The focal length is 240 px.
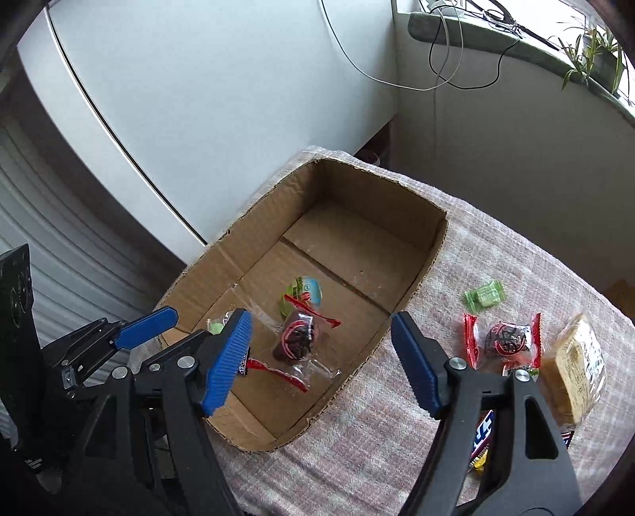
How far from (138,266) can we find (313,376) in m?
0.380

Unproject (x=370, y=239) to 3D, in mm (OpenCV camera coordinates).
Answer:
(56, -13, 265)

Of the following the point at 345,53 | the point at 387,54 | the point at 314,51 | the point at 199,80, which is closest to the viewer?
the point at 199,80

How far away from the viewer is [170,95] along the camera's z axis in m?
0.185

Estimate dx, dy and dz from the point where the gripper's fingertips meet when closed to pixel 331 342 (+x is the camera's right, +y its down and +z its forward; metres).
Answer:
(0.010, 0.048, 0.086)

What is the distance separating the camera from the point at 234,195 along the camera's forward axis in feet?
1.098

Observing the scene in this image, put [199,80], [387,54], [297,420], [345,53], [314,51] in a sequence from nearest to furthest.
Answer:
1. [297,420]
2. [199,80]
3. [314,51]
4. [345,53]
5. [387,54]

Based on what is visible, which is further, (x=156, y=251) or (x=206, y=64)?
(x=156, y=251)

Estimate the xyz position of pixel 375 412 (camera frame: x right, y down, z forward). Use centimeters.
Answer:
(4.9, 14.2, 17.7)

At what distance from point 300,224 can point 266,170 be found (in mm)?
131

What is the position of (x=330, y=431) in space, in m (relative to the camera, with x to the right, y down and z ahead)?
(0.010, 0.160, 0.175)

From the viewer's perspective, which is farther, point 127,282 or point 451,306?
point 127,282

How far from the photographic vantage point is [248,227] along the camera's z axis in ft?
0.816

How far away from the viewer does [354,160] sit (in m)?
0.341

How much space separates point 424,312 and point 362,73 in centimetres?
46.9

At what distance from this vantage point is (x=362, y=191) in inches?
10.16

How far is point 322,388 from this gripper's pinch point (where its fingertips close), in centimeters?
10.6

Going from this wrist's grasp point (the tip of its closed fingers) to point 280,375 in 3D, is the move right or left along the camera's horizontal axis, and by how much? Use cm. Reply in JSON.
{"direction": "left", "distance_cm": 3.6}

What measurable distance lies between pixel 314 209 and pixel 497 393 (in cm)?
27.2

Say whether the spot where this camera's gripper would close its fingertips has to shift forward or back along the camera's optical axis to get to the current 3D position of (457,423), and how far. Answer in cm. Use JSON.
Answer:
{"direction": "back", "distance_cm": 8.3}

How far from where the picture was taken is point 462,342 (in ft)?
0.634

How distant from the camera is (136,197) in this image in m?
0.207

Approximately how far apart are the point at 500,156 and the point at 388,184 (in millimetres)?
496

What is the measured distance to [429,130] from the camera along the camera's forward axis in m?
0.568

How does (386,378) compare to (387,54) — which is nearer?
(386,378)

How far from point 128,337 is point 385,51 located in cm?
67.5

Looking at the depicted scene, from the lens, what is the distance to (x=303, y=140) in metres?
0.392
